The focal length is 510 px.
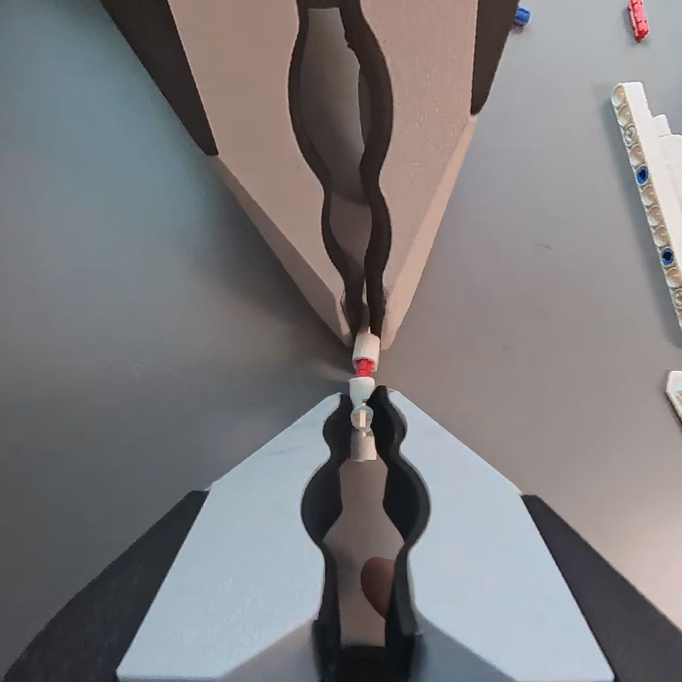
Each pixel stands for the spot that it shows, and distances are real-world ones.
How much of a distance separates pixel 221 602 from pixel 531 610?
0.045 meters

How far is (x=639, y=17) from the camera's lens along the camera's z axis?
0.217 m

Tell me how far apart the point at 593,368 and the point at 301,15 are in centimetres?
13.4

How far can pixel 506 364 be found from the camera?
17.1 cm

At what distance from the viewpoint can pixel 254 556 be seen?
0.076 m

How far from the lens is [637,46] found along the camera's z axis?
0.218 m

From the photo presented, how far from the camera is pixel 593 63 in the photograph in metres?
0.213

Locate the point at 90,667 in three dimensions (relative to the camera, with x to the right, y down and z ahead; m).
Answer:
(-0.032, 0.042, 0.060)

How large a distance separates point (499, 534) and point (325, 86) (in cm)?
16.8

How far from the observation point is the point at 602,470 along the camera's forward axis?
162mm

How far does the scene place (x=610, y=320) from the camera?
18.0 centimetres

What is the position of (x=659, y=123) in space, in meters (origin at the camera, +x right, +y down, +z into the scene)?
(0.118, -0.077, 0.200)

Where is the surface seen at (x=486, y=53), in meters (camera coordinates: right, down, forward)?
(0.031, -0.059, 0.121)

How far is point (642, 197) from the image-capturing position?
19.7 cm

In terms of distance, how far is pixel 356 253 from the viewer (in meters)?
0.178
